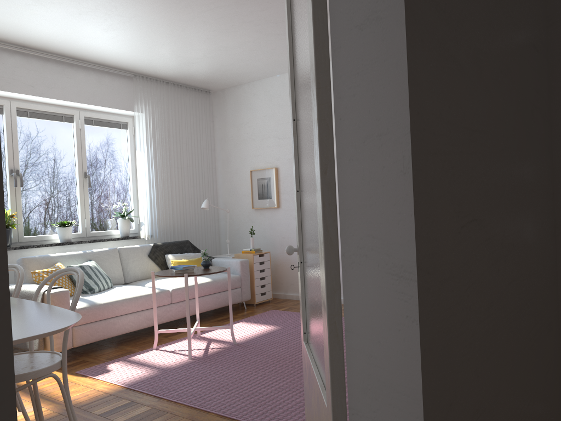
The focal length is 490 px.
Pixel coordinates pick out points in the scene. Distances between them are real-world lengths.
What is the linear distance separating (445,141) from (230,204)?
6.29 m

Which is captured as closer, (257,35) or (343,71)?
(343,71)

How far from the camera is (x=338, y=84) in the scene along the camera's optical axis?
0.62 m

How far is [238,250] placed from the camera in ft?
22.4

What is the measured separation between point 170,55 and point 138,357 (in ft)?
10.5

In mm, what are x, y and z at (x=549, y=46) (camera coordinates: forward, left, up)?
(1445, -799, 512)

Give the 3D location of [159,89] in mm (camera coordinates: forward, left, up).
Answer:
(6121, 1522, 1636)

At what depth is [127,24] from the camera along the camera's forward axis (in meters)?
4.41

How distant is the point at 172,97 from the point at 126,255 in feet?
7.22

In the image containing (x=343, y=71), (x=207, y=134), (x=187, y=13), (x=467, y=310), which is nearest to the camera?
(x=343, y=71)

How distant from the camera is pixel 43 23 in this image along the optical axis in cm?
429

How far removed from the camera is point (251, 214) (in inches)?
262

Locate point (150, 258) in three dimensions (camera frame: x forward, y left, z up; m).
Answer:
(5.54, 1.48, -0.45)

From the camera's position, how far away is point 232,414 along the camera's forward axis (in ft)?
9.03

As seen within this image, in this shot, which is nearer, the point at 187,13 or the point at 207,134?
the point at 187,13

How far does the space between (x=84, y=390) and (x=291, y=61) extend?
3060mm

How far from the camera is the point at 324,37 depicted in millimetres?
622

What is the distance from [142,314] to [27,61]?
9.22 ft

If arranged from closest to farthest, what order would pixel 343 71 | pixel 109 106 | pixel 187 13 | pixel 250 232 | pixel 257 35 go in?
pixel 343 71
pixel 187 13
pixel 257 35
pixel 109 106
pixel 250 232

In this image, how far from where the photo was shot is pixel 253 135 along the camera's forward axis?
21.6ft

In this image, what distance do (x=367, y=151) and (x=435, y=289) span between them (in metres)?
0.20

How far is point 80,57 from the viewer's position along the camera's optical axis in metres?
5.23

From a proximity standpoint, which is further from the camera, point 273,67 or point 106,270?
point 273,67
